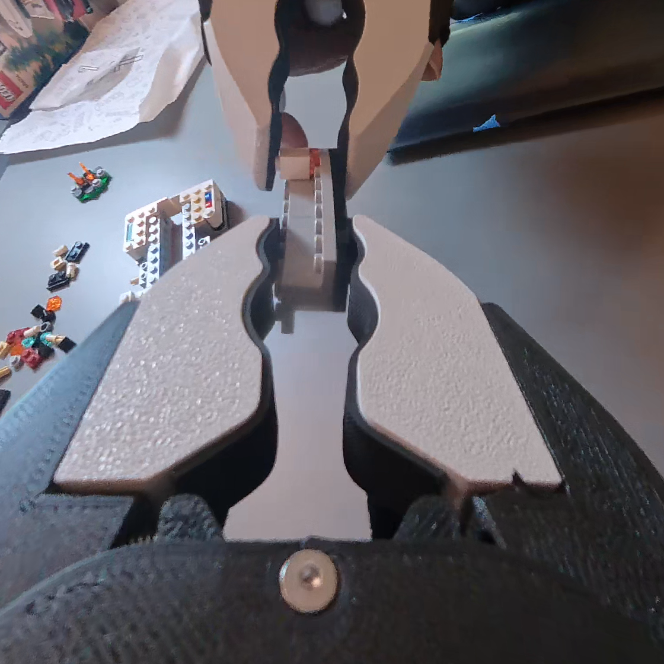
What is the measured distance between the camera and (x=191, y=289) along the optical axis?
0.096 metres

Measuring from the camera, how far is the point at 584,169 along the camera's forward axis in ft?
0.755

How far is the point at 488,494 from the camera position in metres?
0.068

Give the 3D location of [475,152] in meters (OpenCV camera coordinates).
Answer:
(0.079, -0.103, 0.257)

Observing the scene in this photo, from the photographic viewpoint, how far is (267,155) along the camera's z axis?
0.470ft

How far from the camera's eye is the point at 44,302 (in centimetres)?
32.1

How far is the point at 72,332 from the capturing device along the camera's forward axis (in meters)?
0.298

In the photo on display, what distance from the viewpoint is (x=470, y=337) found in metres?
0.089

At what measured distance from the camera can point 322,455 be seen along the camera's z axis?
8.37 inches

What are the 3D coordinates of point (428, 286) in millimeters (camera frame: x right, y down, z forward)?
(20, -11, 101)

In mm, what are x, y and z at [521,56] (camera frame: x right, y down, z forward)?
(109, -162, 258)

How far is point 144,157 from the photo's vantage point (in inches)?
14.37

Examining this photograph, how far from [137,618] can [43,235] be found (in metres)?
0.389
